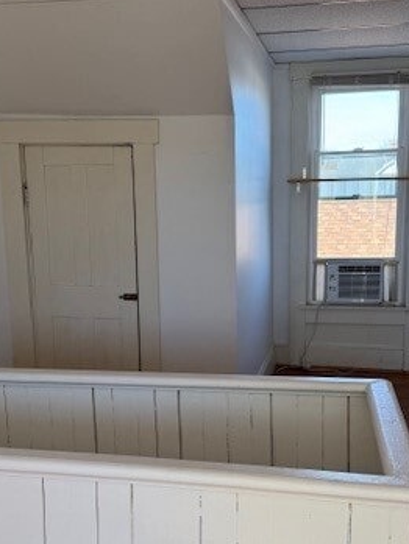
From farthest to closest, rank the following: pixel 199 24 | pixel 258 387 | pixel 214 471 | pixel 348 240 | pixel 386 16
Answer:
pixel 348 240 → pixel 386 16 → pixel 199 24 → pixel 258 387 → pixel 214 471

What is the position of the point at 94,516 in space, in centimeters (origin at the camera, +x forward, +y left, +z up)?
(148, 26, -58)

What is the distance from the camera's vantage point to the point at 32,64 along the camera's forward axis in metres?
3.55

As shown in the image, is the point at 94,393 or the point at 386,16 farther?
the point at 386,16

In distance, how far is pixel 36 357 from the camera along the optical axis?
13.6ft

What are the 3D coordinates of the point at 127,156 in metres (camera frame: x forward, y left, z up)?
(3.86, 0.46, 0.68)

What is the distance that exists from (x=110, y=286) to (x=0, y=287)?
706mm

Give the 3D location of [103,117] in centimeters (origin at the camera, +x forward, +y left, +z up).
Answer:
(384, 59, 90)

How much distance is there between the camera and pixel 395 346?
17.7 feet

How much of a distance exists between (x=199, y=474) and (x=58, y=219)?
2862 millimetres

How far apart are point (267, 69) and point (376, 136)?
3.39ft

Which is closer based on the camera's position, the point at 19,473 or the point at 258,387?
the point at 19,473

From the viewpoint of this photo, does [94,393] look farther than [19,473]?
Yes

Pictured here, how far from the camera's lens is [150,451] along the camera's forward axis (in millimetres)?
2205

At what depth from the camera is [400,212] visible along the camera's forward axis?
529cm

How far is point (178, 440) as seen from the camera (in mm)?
2196

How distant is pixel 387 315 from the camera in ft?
17.6

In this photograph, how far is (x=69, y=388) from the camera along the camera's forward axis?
2.23 meters

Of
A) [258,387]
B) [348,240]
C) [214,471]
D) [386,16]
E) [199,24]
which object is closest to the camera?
[214,471]

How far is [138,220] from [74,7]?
1225 mm

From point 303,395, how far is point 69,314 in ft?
7.63

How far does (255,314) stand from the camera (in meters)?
4.60

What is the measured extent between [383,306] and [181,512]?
4253 mm
